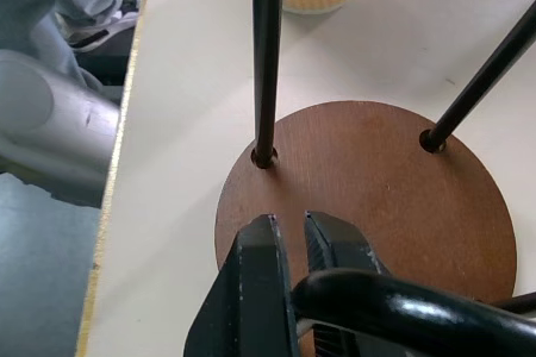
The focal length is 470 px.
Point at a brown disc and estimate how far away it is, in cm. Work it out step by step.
Location: (376, 188)
Edges: (226, 180), (507, 210)
Apparent size = sqrt((507 - 226)^2 + (210 - 180)^2) = 283 px
Actual size: about 10.4 cm
Distance from the camera = focal length * actual size / apparent size = 470 * 10.4 / 283 = 17.3 cm
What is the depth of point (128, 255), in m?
0.18
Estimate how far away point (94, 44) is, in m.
1.13
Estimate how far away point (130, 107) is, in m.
0.20
